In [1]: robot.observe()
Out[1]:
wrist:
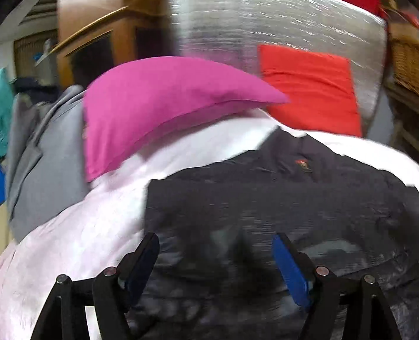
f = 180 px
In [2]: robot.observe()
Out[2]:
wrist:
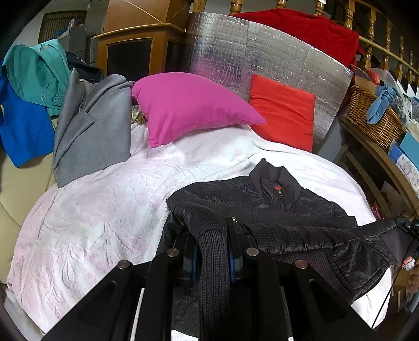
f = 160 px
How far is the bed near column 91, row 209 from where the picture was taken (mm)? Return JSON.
{"value_mm": 277}

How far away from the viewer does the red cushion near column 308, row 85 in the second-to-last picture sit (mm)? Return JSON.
{"value_mm": 513}

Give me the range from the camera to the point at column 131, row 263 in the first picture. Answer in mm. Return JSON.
{"value_mm": 71}

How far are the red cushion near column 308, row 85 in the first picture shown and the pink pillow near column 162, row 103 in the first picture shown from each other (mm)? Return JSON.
{"value_mm": 527}

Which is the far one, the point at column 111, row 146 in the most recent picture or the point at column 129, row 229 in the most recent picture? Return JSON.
{"value": "point at column 111, row 146 in the most recent picture"}

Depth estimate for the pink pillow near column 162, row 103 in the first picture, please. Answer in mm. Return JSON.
{"value_mm": 262}

